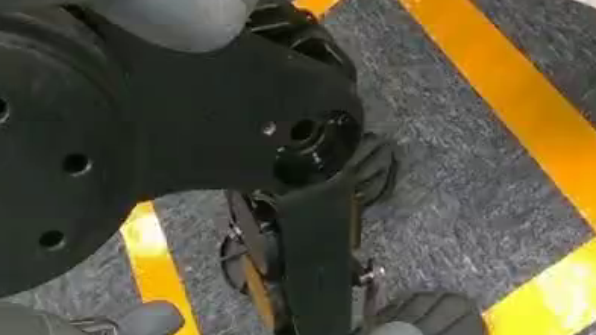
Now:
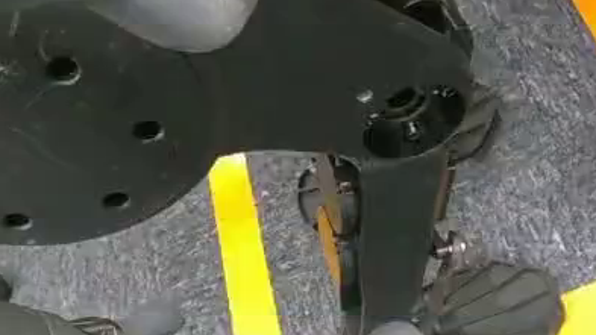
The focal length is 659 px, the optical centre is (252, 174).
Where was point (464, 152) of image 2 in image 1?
[371, 196]
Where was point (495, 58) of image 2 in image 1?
[383, 108]
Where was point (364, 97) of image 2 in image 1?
[269, 130]
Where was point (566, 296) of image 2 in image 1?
[485, 313]
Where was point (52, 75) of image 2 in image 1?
out of view
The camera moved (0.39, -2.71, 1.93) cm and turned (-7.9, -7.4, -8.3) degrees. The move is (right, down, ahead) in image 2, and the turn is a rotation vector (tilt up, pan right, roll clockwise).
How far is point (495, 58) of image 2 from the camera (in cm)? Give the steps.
Same point in image 1: (383, 108)
Lens distortion: small
Without the rotation = (383, 108) rotated by (7.9, 7.4, 8.3) degrees = (494, 38)
Shift in y = 38 - 58 = -20 px
Pixels from centre = 38 - 174 = -136 px
Depth = (focal length * move down - pixels from centre * move ahead) / shift = (659 * (-2.71) - (-136) * 1.93) / (-20) = (-1785.89 - (-262.48)) / (-20) = -1523.41 / (-20) = 76.2 cm
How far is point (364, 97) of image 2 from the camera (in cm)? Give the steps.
Same point in image 1: (269, 130)
Lens distortion: small
Without the rotation = (269, 130) rotated by (7.9, 7.4, 8.3) degrees = (369, 46)
Shift in y = 46 - 97 = -51 px
Pixels from centre = 46 - 174 = -128 px
Depth = (focal length * move down - pixels from centre * move ahead) / shift = (659 * (-2.71) - (-128) * 1.93) / (-51) = (-1785.89 - (-247.04)) / (-51) = -1538.85 / (-51) = 30.2 cm
